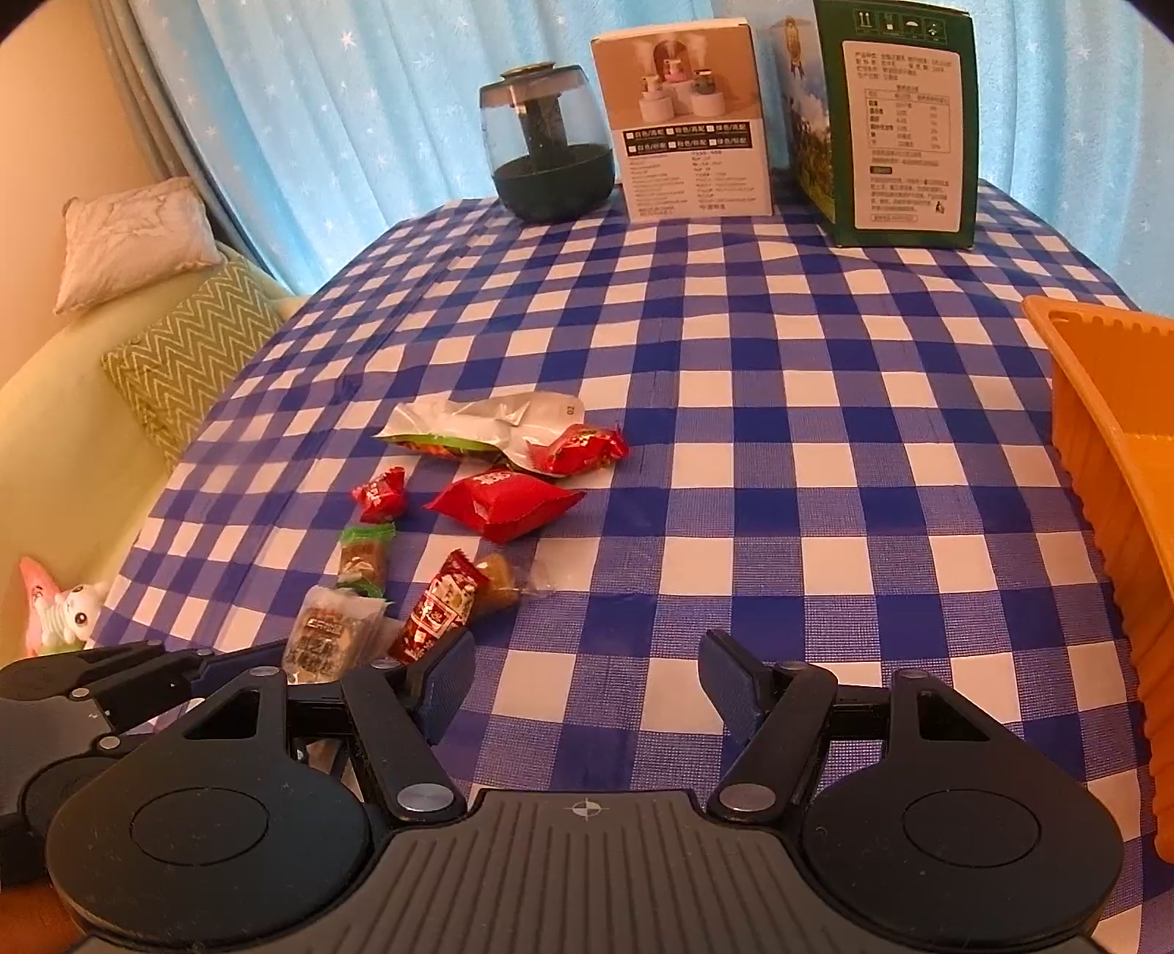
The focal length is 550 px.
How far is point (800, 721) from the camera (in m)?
0.073
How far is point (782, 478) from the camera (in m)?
0.230
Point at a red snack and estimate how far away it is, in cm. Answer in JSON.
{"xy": [503, 505], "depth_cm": 22.3}
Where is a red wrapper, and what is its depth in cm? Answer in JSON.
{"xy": [381, 498], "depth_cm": 25.6}
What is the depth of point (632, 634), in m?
0.200
